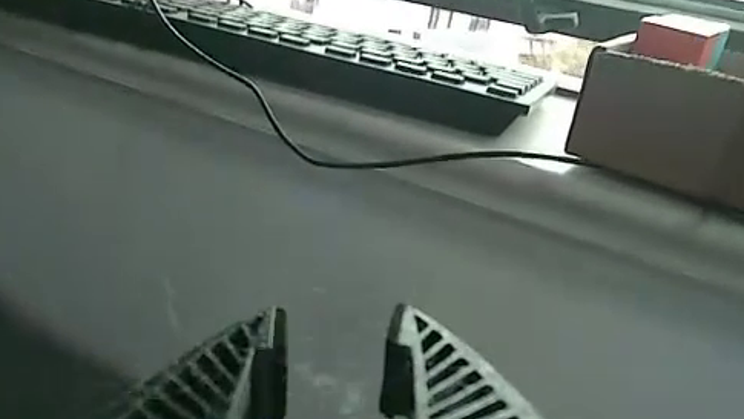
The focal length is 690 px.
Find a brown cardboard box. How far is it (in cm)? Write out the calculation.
Position in the image: (697, 120)
Edges: (682, 192), (716, 70)
Apparent span = √((716 - 682)² + (192 - 70)²) = 127 px
Actual span ≈ 5.0 cm
Distance = focal length × actual span / apparent span = 690 × 5.0 / 127 = 27.2 cm
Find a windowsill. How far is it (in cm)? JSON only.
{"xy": [620, 218], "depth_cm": 29.3}
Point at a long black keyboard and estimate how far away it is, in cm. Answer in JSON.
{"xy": [223, 28], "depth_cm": 37.3}
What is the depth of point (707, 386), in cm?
32.1
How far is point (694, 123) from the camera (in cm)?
27.4
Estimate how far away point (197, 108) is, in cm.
40.2
